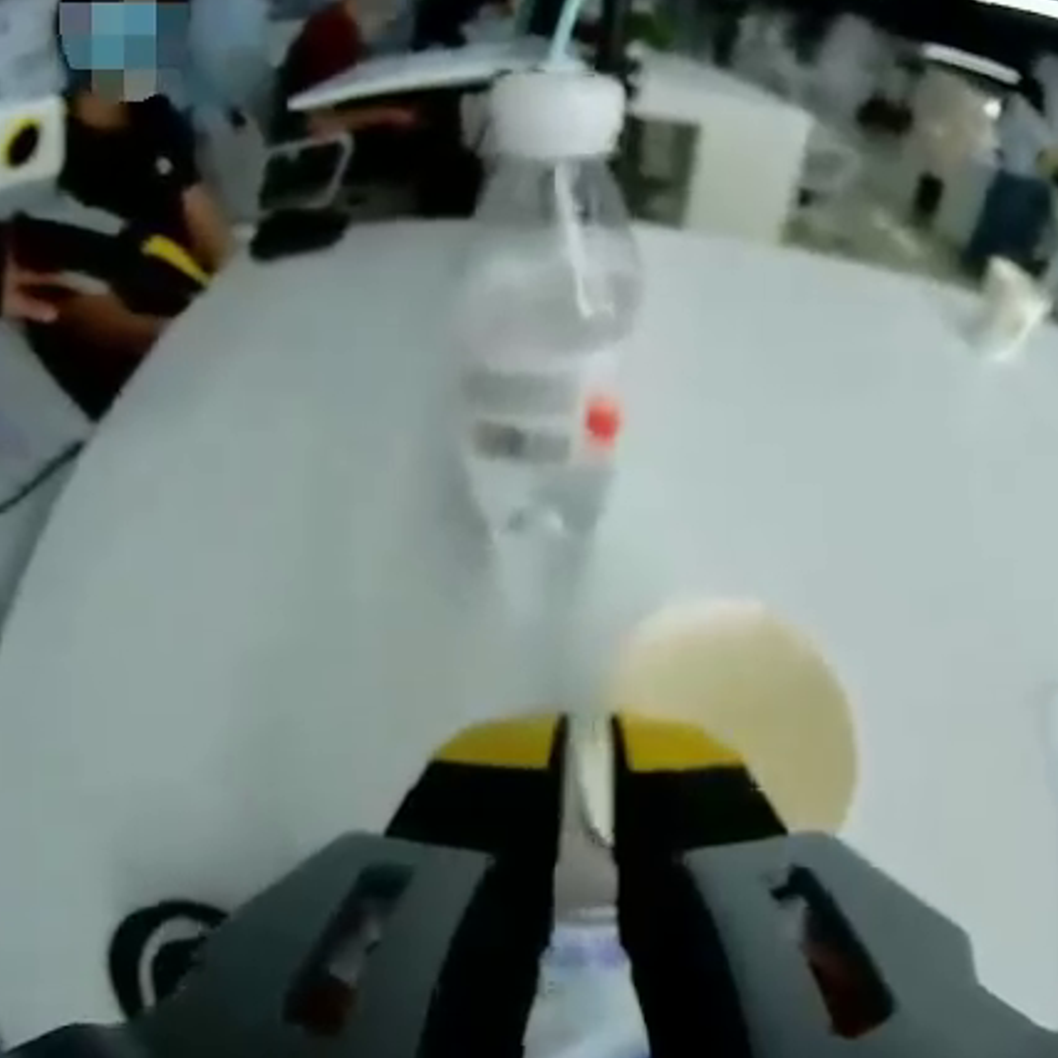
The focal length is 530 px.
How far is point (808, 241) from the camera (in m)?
2.35
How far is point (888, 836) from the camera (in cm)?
14.5
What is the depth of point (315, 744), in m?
0.16
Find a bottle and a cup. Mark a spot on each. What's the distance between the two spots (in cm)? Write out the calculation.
Bottle: at (551, 291), depth ≈ 12.8 cm
Cup: at (1014, 308), depth ≈ 33.4 cm
Difference across the image ≈ 41.3 cm
Depth difference = 33.4 − 12.8 = 20.6 cm
Distance = √(difference across the image² + depth difference²) = √(41.3² + 20.6²) = 46.2 cm
